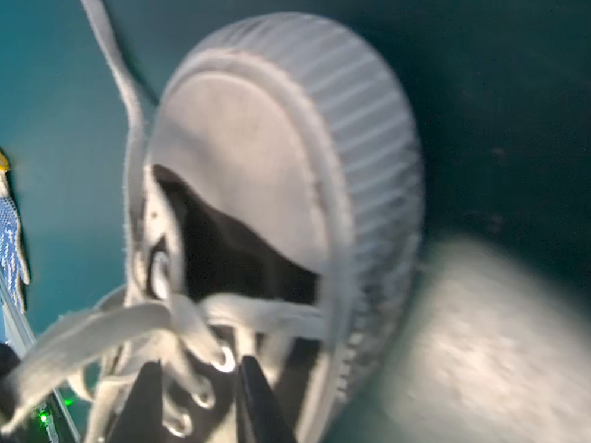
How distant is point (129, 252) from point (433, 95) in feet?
0.366

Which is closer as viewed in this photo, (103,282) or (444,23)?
(444,23)

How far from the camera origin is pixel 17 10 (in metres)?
0.298

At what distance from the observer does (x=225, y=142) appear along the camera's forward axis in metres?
0.102

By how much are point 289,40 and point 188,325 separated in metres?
0.077

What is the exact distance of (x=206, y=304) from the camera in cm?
11.5

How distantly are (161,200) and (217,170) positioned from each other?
0.036 metres

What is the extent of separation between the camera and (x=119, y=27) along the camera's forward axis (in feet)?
0.629

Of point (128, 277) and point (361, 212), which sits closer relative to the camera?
point (361, 212)

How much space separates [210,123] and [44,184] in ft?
1.076

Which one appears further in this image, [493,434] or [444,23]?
[493,434]

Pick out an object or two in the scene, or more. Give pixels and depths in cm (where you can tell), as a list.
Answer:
- toe cap (285, 144): 9.1 cm
- cream lace (100, 323)

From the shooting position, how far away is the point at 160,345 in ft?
0.396

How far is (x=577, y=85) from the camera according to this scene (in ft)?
0.303

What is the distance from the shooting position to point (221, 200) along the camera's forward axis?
0.110m

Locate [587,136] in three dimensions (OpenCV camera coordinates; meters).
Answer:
(0.055, -0.017, 0.094)

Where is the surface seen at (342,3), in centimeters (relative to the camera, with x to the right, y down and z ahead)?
(1.3, -5.9, 11.5)

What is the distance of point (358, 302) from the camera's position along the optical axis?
105 mm
